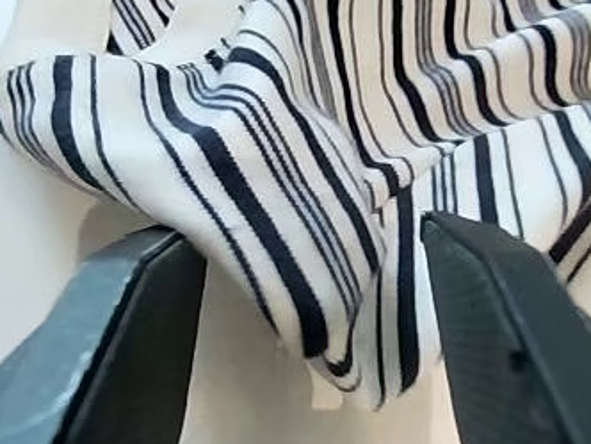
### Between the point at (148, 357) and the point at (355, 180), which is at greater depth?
the point at (355, 180)

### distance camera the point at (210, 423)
11.2 cm

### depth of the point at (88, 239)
12.7 cm

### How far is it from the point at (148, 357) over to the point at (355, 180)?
6.0 cm

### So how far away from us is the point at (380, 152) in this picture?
12.8 cm

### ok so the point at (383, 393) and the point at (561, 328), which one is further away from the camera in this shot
the point at (383, 393)

